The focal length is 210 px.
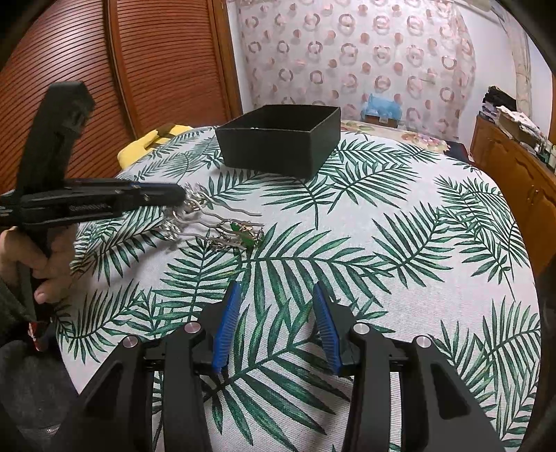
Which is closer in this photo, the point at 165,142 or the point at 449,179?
the point at 449,179

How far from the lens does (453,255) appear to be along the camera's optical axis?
0.136 meters

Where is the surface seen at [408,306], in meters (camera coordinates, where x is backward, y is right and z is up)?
(-0.116, 0.086, -0.052)

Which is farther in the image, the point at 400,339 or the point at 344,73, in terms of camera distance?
the point at 344,73

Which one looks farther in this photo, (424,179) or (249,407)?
(424,179)

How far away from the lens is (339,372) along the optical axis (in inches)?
2.36

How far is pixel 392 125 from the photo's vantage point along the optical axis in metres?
1.519

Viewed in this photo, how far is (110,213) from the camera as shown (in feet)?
0.341

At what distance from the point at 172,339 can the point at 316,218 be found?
0.491ft

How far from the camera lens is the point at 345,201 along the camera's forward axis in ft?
0.652

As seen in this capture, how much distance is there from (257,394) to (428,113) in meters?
2.233

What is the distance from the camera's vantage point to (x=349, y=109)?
70.52 inches

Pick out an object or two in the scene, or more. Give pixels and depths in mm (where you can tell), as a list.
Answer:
- wooden louvred door (104,69)
- hairpin (194,205): 194 mm

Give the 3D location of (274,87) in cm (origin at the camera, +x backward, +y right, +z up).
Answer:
(-191.6, -3.1, 146.2)

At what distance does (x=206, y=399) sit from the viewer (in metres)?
0.088

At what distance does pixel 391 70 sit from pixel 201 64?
158.9 cm

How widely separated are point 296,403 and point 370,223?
0.150 metres

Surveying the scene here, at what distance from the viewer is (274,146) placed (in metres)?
0.222
